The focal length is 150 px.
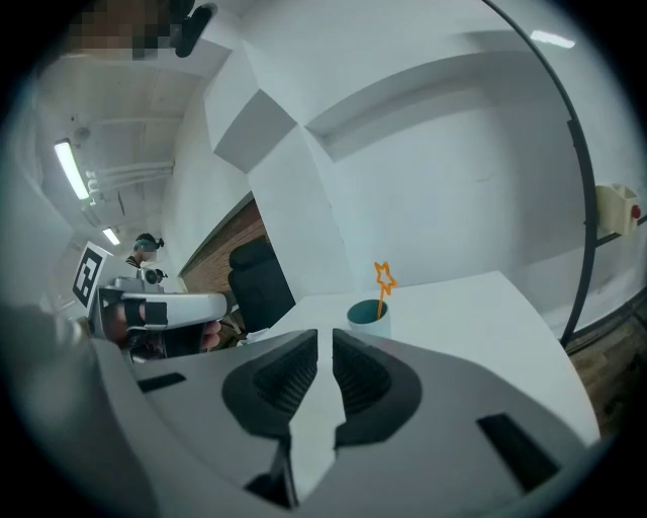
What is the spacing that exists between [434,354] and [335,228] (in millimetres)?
532

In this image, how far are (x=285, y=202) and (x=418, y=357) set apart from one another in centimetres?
69.0

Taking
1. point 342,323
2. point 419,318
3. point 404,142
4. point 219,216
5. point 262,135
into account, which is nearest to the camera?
point 419,318

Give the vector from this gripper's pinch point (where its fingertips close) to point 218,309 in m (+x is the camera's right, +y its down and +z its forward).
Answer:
(-0.088, -0.005, 0.014)

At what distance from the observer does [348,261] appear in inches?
23.02

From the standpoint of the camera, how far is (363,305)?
0.299 metres

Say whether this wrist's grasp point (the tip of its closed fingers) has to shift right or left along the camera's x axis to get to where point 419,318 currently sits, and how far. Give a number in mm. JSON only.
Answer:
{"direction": "right", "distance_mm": 253}

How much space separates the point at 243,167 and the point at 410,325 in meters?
0.965

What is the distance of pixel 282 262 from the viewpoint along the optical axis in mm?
788

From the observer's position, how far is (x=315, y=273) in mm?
693

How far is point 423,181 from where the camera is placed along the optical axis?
0.501 m

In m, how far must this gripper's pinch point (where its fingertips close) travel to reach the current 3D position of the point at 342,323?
0.372

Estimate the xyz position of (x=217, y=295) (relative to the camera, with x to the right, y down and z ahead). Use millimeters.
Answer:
(-97, 36, 123)

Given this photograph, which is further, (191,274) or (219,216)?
(191,274)

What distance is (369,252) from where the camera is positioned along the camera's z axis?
0.716 m

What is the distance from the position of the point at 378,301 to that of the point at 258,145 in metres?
0.770

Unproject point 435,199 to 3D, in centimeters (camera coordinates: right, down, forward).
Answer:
(44.3, -22.6, 50.0)

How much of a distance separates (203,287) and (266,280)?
268.8 centimetres

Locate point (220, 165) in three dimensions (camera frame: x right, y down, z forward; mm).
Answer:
(-751, -680, 908)

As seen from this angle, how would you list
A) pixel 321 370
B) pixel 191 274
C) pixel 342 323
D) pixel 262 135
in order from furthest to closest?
pixel 191 274, pixel 262 135, pixel 342 323, pixel 321 370

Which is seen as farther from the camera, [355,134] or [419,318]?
[355,134]

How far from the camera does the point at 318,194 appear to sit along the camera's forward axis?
0.555 meters

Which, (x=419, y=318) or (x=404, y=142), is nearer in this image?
(x=419, y=318)

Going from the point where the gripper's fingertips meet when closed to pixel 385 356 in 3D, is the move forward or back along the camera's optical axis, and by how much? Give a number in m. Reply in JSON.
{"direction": "back", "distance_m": 0.038}

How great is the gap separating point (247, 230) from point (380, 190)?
41.23 inches

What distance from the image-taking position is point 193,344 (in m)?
0.124

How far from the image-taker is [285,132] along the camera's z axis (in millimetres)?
518
